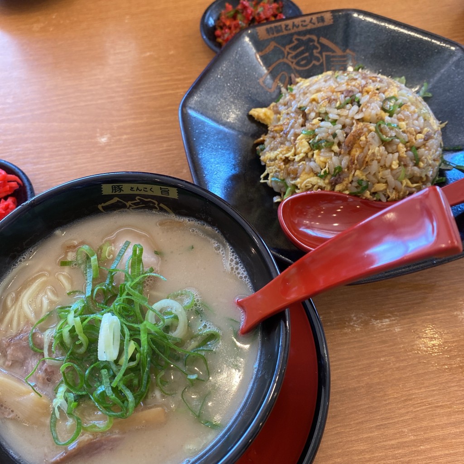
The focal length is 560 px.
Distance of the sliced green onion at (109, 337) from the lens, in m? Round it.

Estimated at 0.31 m.

